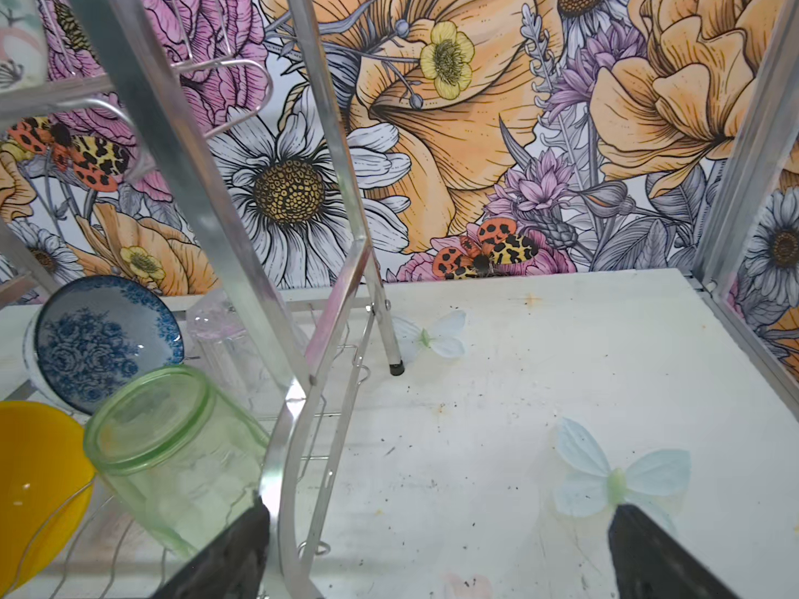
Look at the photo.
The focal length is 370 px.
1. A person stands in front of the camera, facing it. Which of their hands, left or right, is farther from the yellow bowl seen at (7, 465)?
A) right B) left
B) left
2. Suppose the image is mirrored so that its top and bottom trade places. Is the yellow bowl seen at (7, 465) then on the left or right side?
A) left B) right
A) left
